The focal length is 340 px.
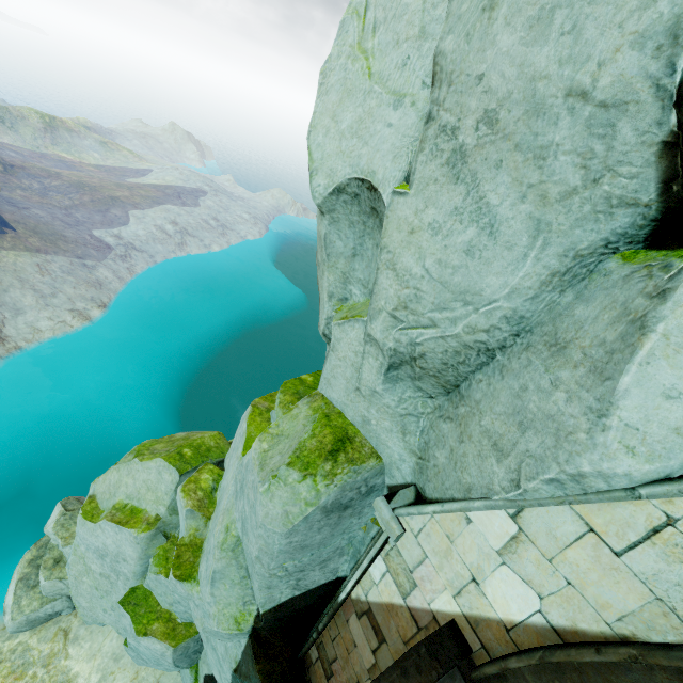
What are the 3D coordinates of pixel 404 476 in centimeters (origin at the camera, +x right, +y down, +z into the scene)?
(84, 179, 453)

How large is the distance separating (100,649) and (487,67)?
17.6m

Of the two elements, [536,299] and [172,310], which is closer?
[536,299]

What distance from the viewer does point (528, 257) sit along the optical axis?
244 centimetres

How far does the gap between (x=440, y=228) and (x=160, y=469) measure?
33.7ft

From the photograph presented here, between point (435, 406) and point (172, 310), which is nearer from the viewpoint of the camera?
point (435, 406)

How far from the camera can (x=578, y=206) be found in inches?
83.8

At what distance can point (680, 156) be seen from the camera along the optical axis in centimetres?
176

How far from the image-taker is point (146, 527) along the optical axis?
9562 mm

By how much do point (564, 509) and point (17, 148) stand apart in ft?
214

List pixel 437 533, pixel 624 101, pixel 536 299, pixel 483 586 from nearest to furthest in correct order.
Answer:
pixel 624 101 < pixel 536 299 < pixel 483 586 < pixel 437 533

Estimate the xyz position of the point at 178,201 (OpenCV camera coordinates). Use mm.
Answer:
(-22220, -19160, 46625)

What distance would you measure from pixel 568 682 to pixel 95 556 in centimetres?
1286

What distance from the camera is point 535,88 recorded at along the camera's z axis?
206cm

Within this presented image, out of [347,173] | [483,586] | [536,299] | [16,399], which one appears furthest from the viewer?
[16,399]

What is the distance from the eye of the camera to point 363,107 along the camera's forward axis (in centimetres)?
372

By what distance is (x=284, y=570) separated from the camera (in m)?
5.26

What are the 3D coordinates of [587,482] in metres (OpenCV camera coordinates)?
(1.53, 0.88, 2.12)

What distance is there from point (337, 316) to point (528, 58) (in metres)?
3.35

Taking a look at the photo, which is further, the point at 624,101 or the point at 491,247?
the point at 491,247

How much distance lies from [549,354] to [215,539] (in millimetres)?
6482

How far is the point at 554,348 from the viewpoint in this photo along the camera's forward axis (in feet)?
7.95

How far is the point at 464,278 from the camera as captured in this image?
2826 mm
